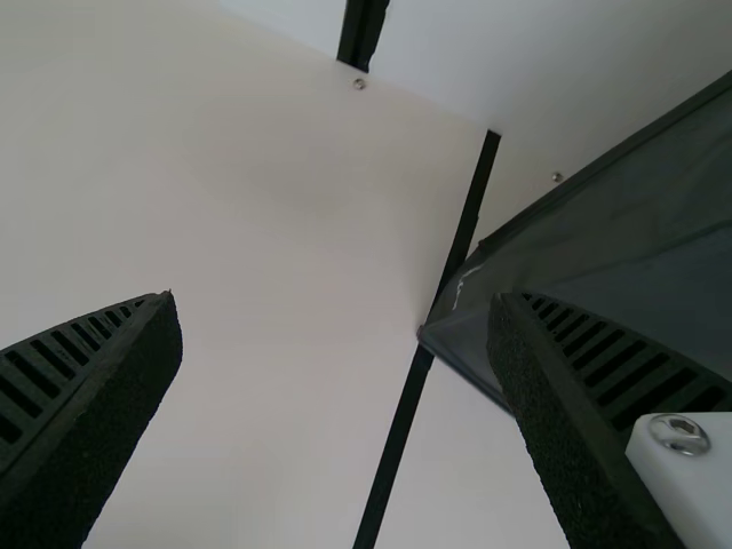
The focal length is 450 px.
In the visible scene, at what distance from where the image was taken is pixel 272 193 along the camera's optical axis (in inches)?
17.84

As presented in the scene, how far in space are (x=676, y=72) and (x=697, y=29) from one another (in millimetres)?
42

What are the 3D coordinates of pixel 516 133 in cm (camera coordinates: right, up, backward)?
(17.5, 16.4, -52.3)

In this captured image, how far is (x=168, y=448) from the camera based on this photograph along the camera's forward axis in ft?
1.22

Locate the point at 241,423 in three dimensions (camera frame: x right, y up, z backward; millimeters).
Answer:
(-108, -130, -388)

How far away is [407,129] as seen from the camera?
507 millimetres

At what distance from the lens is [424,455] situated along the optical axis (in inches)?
16.26

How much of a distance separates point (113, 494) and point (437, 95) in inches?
19.61

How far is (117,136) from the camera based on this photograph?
1.431 feet

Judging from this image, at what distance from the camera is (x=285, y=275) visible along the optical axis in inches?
17.03

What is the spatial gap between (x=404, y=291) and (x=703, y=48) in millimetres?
327

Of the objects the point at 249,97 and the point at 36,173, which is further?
the point at 249,97

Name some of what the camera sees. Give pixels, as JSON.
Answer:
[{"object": "bag", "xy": [639, 275]}]

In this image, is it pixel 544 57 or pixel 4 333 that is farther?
pixel 544 57

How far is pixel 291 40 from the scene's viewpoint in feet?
1.67

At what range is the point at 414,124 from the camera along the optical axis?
512 millimetres

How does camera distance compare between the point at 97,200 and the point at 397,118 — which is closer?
the point at 97,200

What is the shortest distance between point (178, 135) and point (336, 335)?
0.26 metres
